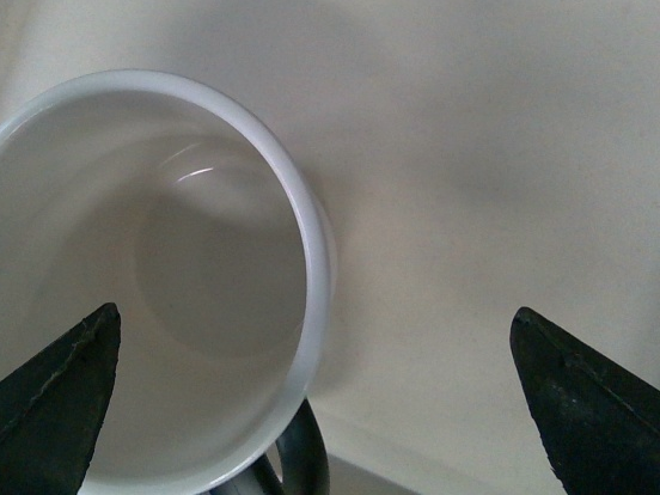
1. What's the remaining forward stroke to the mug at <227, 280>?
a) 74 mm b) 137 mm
a
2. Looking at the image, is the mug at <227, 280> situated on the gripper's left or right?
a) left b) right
a
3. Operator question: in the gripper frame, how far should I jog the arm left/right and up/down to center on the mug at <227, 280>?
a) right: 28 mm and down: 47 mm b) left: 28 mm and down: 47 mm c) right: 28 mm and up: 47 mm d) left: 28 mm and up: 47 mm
b
